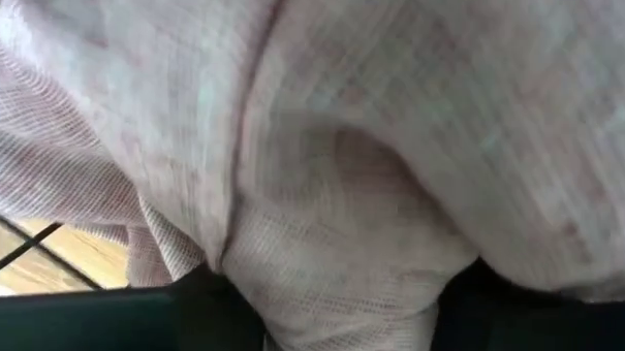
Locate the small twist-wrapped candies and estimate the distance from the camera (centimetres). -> This photo doesn't show any small twist-wrapped candies.
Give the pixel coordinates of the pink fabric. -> x=334, y=174
